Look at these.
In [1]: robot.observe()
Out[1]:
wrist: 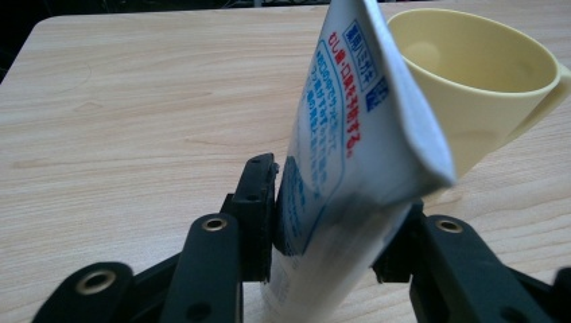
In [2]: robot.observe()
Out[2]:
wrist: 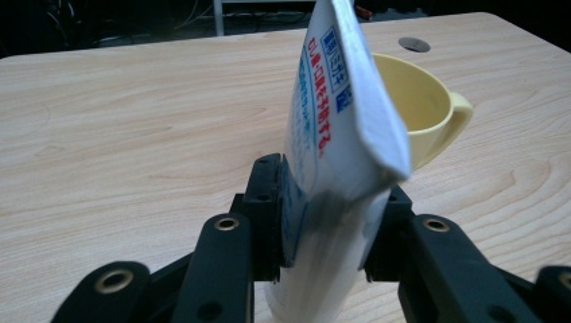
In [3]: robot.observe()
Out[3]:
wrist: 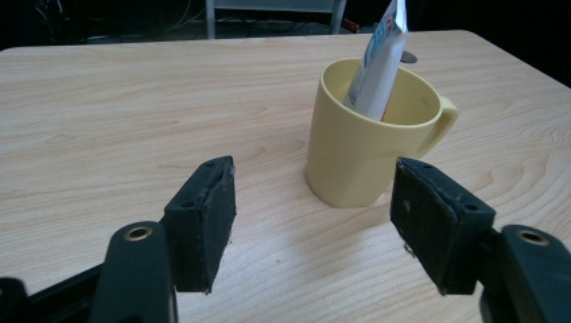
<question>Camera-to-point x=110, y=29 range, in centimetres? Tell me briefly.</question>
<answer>161 cm or so.</answer>
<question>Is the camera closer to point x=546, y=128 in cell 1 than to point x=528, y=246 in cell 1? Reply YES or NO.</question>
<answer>NO</answer>
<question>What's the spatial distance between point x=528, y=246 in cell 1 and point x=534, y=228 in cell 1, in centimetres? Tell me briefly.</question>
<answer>Roughly 2 cm.</answer>
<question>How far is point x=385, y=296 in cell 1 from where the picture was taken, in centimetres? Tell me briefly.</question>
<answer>16 cm, roughly.</answer>
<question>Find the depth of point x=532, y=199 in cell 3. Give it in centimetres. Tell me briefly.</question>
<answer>Looks like 29 cm.</answer>
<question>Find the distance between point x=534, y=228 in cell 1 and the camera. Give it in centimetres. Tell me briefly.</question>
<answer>Around 20 cm.</answer>
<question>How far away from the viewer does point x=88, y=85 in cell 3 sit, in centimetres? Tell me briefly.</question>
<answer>About 32 cm from the camera.</answer>
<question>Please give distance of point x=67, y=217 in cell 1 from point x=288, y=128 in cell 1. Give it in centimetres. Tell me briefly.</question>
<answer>Around 17 cm, point to point.</answer>
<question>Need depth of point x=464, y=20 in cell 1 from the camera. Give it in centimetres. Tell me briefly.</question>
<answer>Around 18 cm.</answer>
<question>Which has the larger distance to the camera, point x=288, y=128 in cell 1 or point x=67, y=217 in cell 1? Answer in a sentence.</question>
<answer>My answer is point x=288, y=128 in cell 1.</answer>
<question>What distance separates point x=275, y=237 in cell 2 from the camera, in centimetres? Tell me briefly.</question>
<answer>About 8 cm from the camera.</answer>
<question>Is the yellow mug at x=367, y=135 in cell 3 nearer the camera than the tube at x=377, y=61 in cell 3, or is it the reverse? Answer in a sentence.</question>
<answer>The tube is closer to the camera.</answer>
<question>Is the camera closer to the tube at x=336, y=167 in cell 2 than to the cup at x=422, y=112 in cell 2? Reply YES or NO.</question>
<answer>YES</answer>
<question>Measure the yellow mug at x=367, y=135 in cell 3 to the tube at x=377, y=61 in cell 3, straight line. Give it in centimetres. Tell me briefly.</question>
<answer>Roughly 5 cm in a straight line.</answer>
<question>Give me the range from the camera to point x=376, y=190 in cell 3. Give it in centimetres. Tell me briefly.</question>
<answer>Estimated at 23 cm.</answer>
